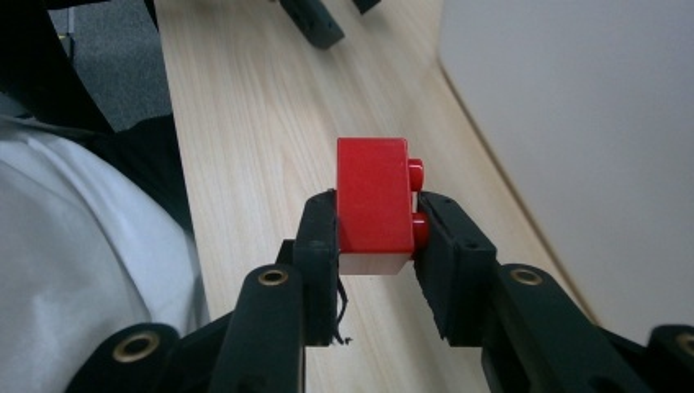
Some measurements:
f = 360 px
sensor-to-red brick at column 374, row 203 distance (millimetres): 90
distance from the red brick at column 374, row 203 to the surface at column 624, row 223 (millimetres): 110
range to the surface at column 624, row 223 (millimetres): 136
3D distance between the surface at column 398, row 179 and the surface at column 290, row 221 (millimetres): 137
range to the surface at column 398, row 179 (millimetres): 91
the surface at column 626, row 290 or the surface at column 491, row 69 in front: surface at column 626, row 290
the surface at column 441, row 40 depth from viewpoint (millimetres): 236
